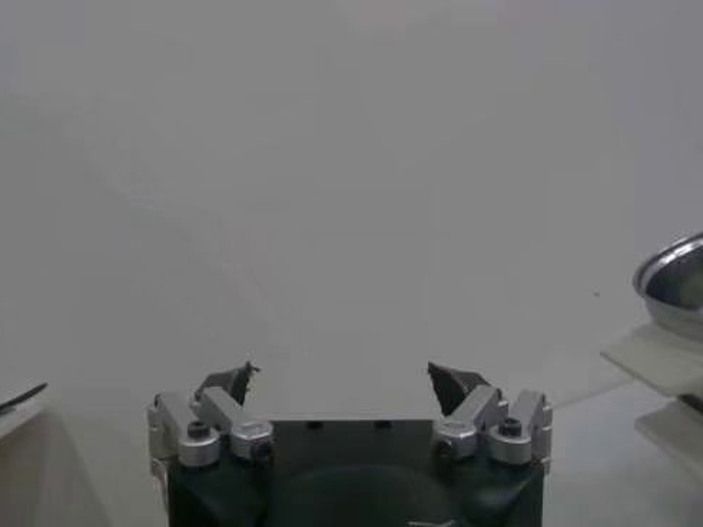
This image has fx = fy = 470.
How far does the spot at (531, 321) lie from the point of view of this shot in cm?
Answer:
65.8 cm
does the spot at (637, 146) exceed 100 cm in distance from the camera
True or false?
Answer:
false
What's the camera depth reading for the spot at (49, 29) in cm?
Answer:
55.7 cm
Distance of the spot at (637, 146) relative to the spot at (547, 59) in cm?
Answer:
16.5 cm
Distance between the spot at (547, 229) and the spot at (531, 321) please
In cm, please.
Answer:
12.5 cm
